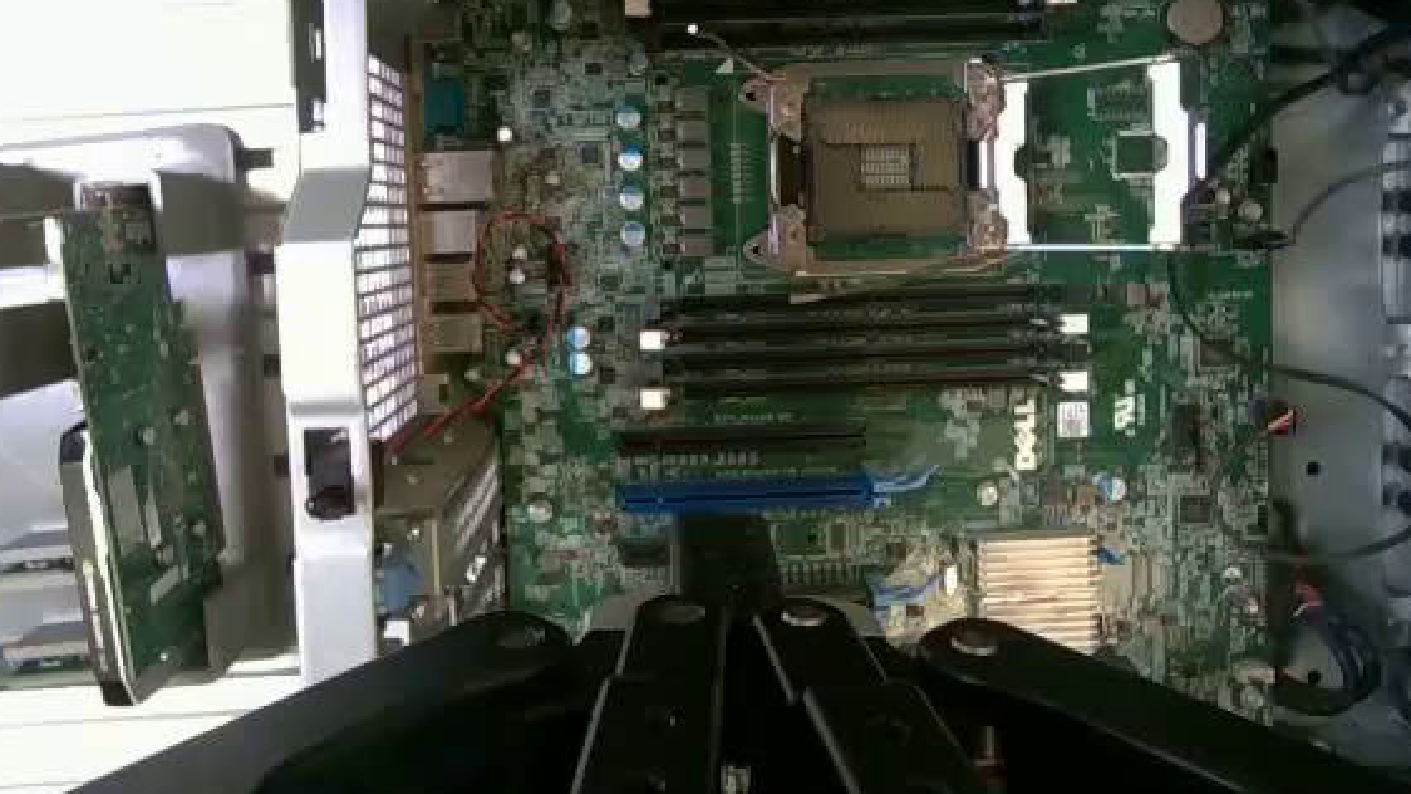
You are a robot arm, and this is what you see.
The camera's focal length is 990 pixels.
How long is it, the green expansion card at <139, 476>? about 16.5 centimeters
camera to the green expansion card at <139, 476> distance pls about 32.1 centimeters
